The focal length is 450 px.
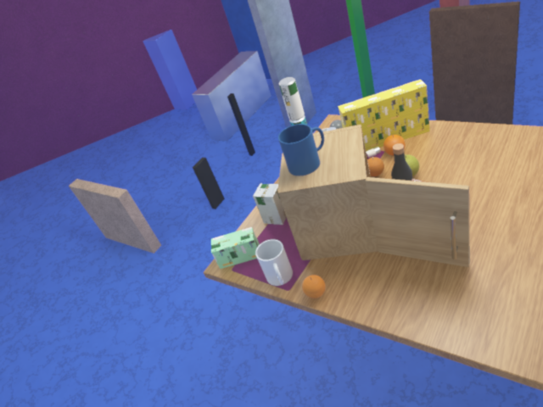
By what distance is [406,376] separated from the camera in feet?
6.396

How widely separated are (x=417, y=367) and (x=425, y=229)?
105.2 centimetres

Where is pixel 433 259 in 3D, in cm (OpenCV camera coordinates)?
(43.7, 15.0, 122.9)

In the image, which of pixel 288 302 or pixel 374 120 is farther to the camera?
pixel 374 120

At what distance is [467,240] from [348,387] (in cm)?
112.4

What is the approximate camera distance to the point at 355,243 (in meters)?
1.306

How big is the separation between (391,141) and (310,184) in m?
0.536

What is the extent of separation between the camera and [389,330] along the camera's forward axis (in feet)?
3.674

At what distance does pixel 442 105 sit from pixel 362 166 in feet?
5.329

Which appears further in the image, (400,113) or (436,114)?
(436,114)

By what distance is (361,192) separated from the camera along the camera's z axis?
1.179m

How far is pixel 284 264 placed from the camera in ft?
4.244

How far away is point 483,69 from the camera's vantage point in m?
2.317

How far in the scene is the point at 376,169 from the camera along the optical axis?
1534mm

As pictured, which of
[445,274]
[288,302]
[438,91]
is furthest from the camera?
[438,91]

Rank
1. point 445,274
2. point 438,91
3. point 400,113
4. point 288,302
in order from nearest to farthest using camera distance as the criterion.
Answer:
point 445,274
point 288,302
point 400,113
point 438,91

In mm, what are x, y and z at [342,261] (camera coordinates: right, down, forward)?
(207, 170, 1329)

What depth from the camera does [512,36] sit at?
213.9 cm

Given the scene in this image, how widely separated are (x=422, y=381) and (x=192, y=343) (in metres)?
1.162

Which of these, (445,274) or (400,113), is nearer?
(445,274)

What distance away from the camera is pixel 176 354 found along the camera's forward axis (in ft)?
7.775

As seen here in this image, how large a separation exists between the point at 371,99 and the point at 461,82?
109.5 centimetres

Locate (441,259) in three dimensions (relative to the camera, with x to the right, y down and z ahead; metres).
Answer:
(0.456, 0.151, 1.216)
